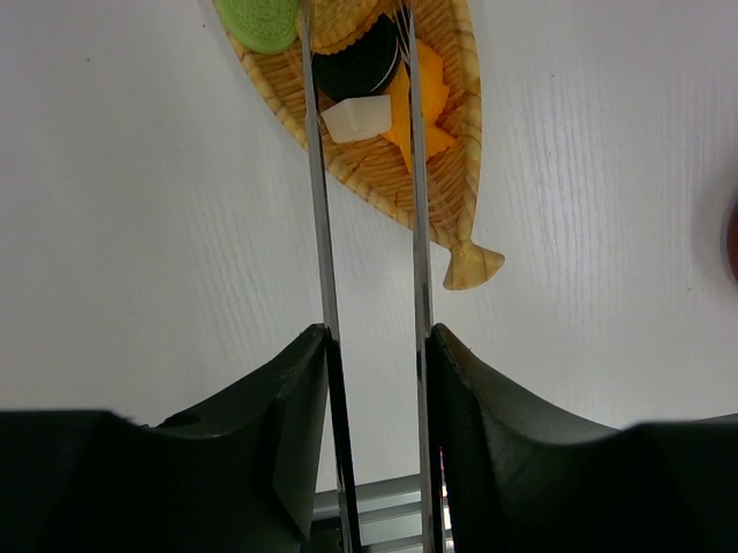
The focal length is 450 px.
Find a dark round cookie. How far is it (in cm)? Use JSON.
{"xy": [358, 69], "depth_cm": 21.1}
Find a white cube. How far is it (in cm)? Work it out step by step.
Position in the image: (355, 119)
Opposite edges: (324, 123), (389, 116)
Span in the image = √((389 − 324)² + (123 − 116)²) = 65 px
Real span ≈ 3.2 cm
Depth = focal length × real span ÷ span in the image = 450 × 3.2 ÷ 65 = 22.2 cm
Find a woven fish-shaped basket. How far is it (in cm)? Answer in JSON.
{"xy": [444, 184], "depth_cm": 22.8}
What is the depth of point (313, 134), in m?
0.223
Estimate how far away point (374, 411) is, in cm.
30.3
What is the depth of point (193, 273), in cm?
27.3
